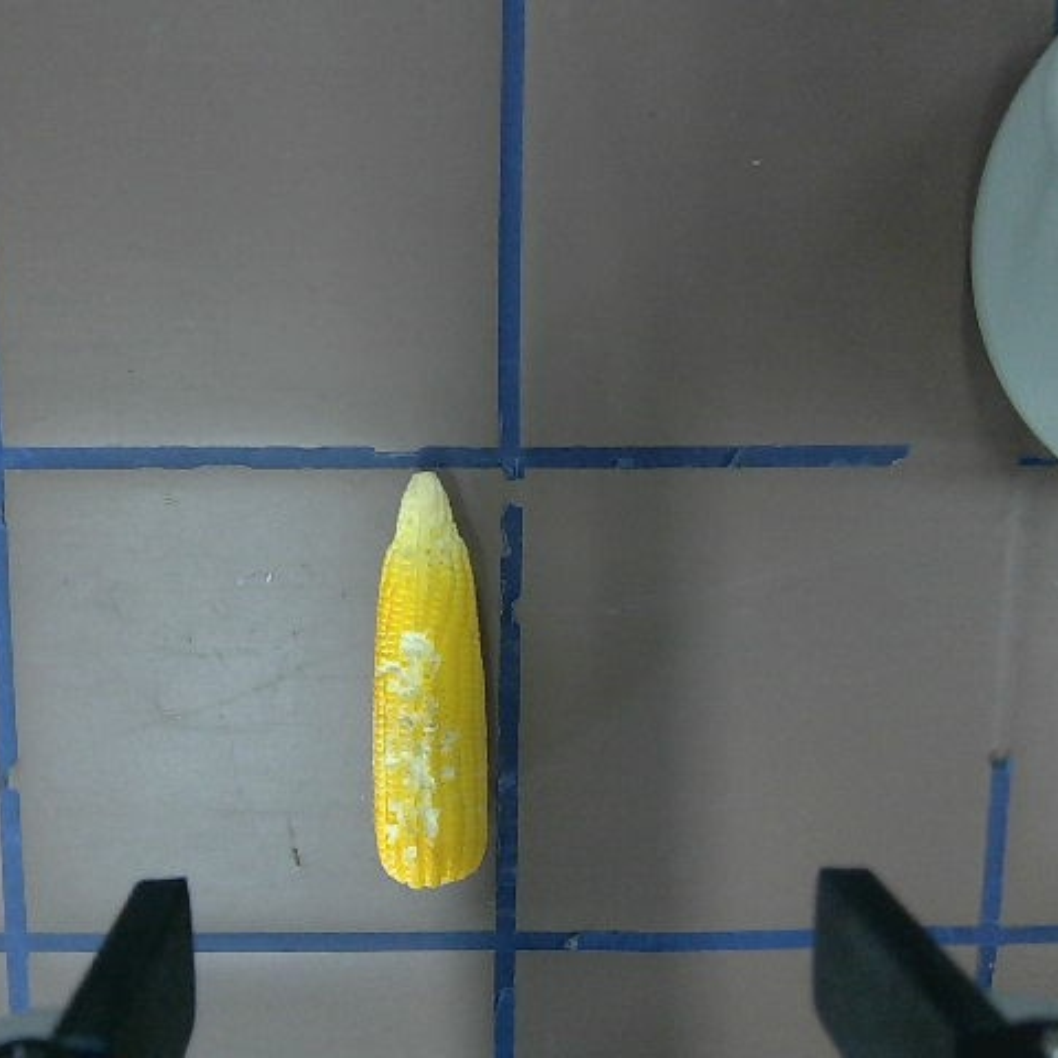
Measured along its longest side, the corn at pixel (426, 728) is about 0.18 m.
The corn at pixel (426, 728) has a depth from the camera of 0.44 m.
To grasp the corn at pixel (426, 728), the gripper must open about 0.05 m.
